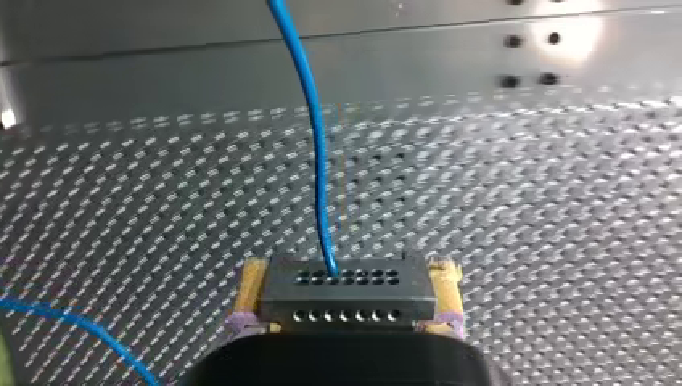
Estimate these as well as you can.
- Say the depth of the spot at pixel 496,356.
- That's 48.2 centimeters.
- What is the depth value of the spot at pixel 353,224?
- 43.6 centimeters from the camera.
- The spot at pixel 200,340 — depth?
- It's 48.7 centimeters away.
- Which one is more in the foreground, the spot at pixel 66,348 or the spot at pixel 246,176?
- It looks like the spot at pixel 246,176 is nearer.
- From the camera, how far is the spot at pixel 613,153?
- Its depth is about 40.2 centimeters.
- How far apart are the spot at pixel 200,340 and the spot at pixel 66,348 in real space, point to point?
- Looks like 14.0 centimeters.
